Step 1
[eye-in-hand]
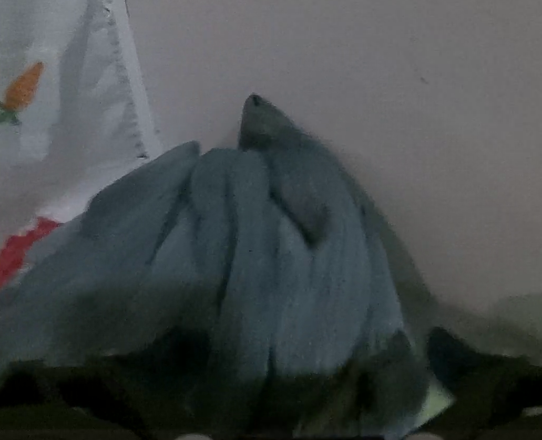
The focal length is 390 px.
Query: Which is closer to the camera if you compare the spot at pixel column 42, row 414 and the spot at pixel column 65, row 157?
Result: the spot at pixel column 42, row 414
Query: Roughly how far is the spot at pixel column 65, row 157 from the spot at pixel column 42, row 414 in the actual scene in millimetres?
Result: about 348 mm
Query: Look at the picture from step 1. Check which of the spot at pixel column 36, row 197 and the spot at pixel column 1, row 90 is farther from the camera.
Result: the spot at pixel column 36, row 197
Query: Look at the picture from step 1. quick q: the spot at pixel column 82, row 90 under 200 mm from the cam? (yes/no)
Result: no
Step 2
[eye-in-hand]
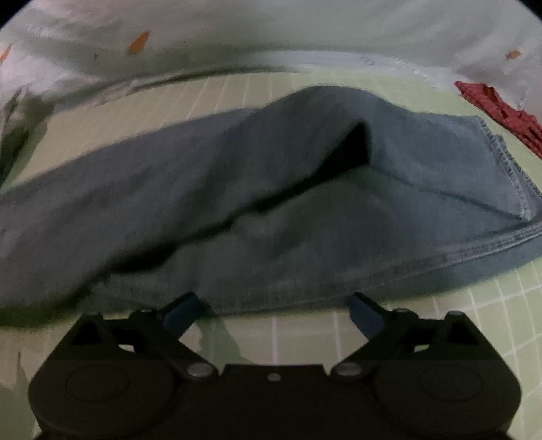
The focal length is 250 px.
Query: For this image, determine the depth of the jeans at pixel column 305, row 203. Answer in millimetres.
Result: about 180 mm
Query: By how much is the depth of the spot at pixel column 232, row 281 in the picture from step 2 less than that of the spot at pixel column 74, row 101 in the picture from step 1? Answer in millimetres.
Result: 181 mm
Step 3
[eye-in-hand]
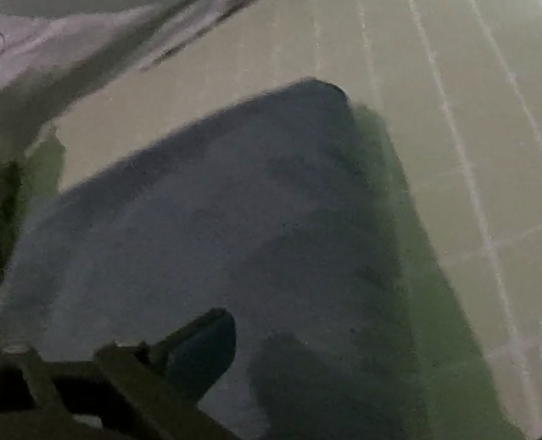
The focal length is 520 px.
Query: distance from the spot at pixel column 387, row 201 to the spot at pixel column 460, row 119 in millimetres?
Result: about 57 mm
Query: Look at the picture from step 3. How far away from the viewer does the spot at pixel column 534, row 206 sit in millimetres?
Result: about 194 mm
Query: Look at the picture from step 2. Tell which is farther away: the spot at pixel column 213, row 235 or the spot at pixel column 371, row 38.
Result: the spot at pixel column 371, row 38
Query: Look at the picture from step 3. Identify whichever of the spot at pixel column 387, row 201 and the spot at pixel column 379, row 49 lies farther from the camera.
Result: the spot at pixel column 379, row 49
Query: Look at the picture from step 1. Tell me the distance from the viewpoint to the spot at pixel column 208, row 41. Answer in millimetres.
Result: about 265 mm
